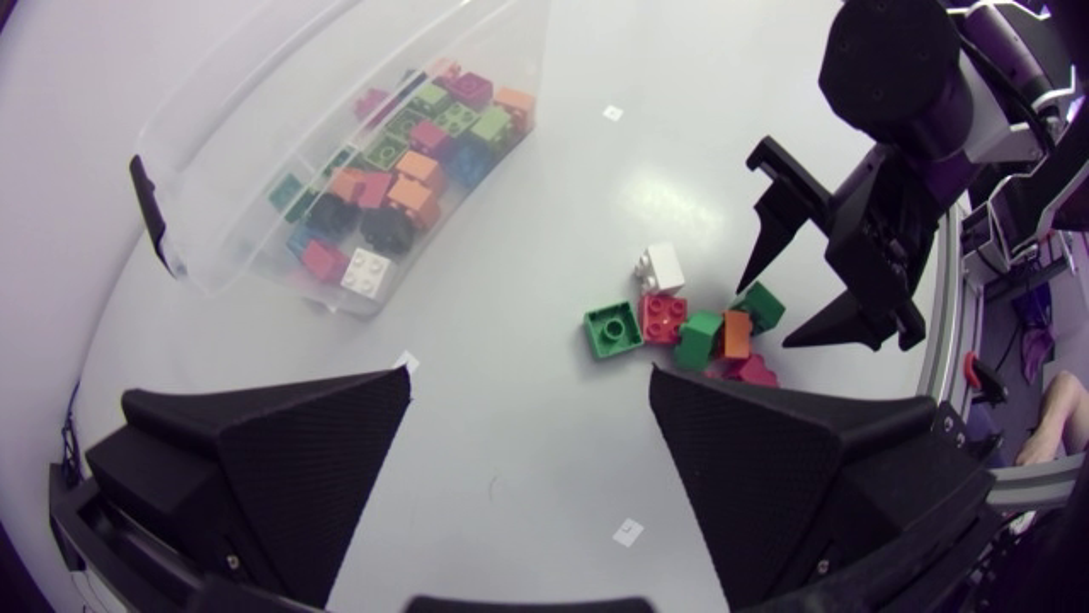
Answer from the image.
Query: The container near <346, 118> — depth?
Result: 12.9 centimetres.
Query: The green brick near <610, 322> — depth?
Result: 24.7 centimetres.
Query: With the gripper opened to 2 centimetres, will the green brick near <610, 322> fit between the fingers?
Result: No.
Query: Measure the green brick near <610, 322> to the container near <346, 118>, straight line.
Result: 19.4 centimetres.
